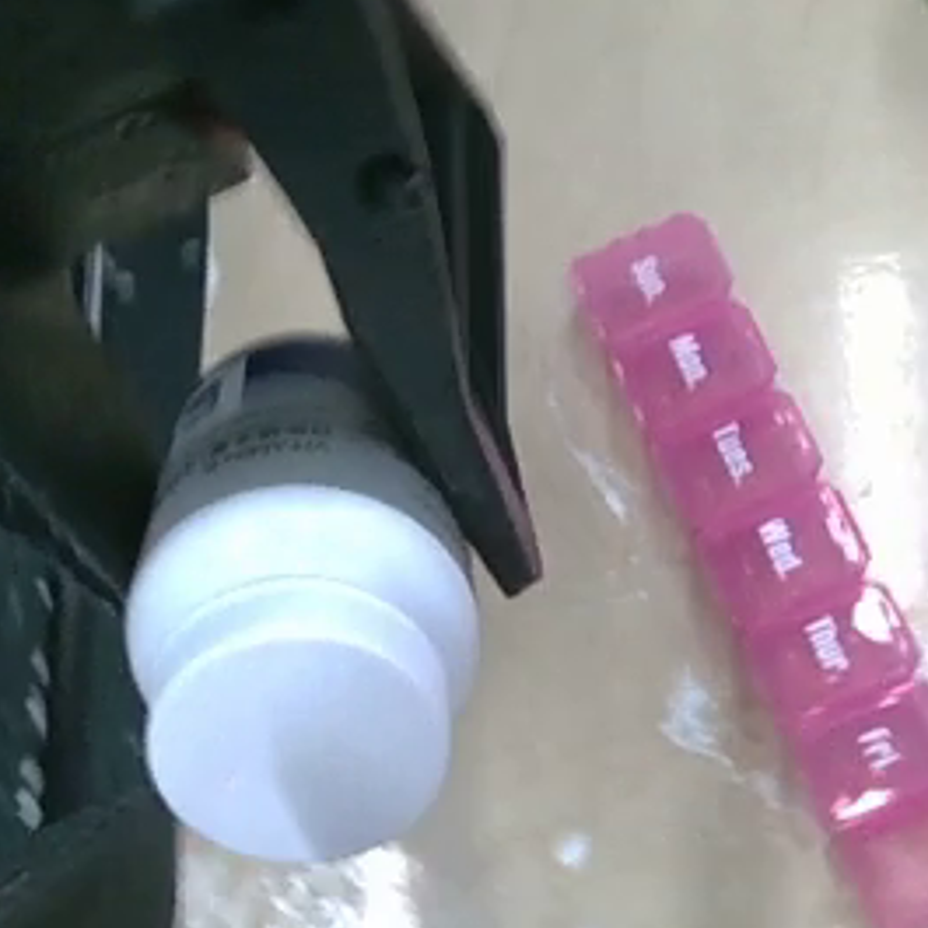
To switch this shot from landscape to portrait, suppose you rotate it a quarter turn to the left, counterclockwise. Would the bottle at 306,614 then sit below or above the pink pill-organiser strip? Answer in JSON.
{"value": "below"}
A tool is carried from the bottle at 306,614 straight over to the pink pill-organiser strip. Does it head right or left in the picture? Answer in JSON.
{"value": "right"}
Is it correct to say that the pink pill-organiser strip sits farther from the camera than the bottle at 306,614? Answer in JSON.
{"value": "yes"}
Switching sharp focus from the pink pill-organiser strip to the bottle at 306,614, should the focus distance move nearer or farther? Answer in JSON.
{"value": "nearer"}
